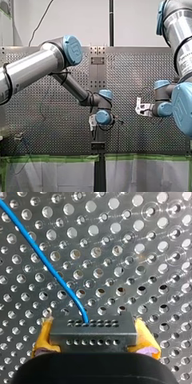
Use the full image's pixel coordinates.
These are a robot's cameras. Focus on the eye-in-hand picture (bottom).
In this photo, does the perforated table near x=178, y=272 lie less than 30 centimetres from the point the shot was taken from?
Yes
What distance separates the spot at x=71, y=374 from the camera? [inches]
About 3.0 inches
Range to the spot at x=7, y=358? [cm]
About 28.7 centimetres
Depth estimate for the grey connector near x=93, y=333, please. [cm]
About 11.1 centimetres
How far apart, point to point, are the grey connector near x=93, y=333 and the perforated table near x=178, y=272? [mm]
About 139 millimetres
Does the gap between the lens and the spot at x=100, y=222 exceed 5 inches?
Yes
